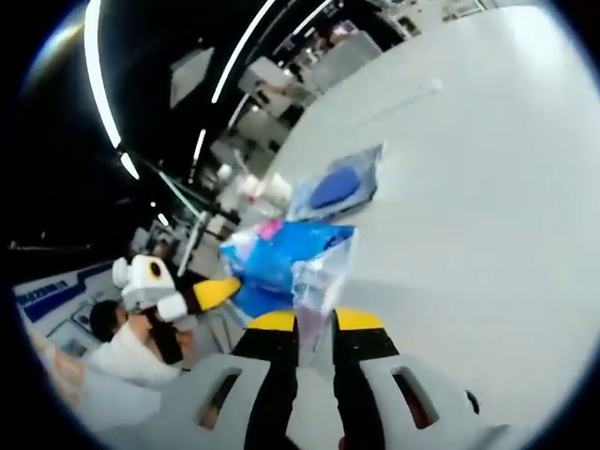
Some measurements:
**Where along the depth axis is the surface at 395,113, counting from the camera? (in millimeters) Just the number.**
315

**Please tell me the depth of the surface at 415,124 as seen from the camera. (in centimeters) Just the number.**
26

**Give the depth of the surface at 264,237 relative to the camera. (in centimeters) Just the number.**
18

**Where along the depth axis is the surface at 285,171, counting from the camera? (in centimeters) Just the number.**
64

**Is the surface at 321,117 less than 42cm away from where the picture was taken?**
No.

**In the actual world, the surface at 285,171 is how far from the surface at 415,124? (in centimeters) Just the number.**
46

